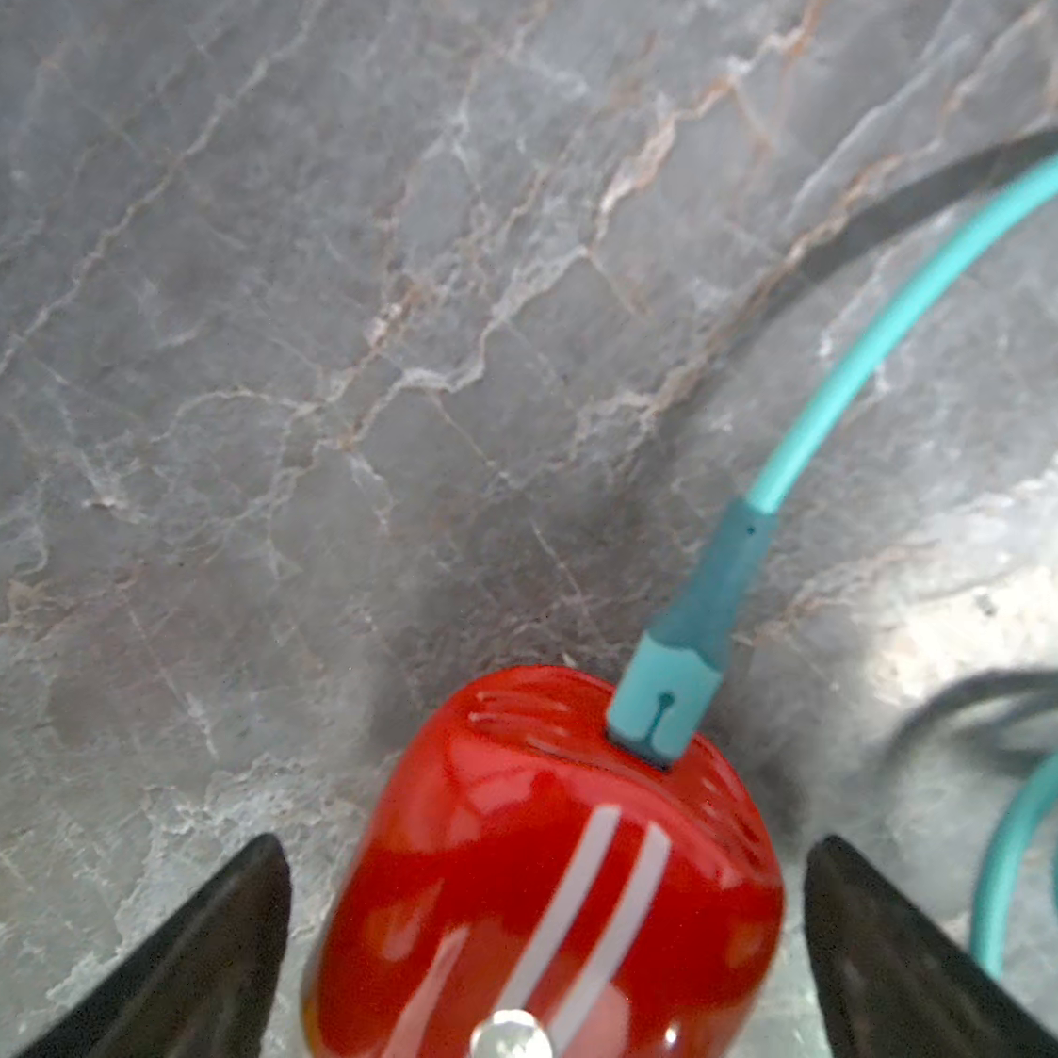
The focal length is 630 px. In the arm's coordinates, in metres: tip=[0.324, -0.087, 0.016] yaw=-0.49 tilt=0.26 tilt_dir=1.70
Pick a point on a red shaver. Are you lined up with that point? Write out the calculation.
Red shaver: at (512, 808)
Spot straight below the gripper: (550, 857)
Error right in the picture ~ -0.001 m
Error up in the picture ~ 0.022 m
Picture right, in the arm's axes = (cos(yaw), sin(yaw)) = (cos(-0.49), sin(-0.49)) = (0.882, -0.471)
Picture up, in the arm's axes = (-sin(yaw), cos(yaw)) = (0.471, 0.882)
Move = error right * picture right + error up * picture up = -0.001 * (0.882, -0.471) + 0.022 * (0.471, 0.882) = (0.009, 0.020) m
New position = tip + move = (0.324, -0.087) + (0.009, 0.020) = (0.333, -0.067) m
Length of the move = sqrt(0.009**2 + 0.020**2) = 0.022 m
Lined up (within 0.02 m)? 0.022 >= 0.02, so no
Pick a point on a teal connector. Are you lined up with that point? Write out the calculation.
Teal connector: at (680, 681)
Spot straight below the gripper: (550, 857)
Error right in the picture ~ 0.017 m
Error up in the picture ~ 0.033 m
Picture right, in the arm's axes = (cos(yaw), sin(yaw)) = (cos(-0.49), sin(-0.49)) = (0.882, -0.471)
Picture up, in the arm's axes = (-sin(yaw), cos(yaw)) = (0.471, 0.882)
Move = error right * picture right + error up * picture up = 0.017 * (0.882, -0.471) + 0.033 * (0.471, 0.882) = (0.031, 0.021) m
New position = tip + move = (0.324, -0.087) + (0.031, 0.021) = (0.355, -0.066) m
Length of the move = sqrt(0.031**2 + 0.021**2) = 0.037 m
Lined up (within 0.02 m)? 0.037 >= 0.02, so no
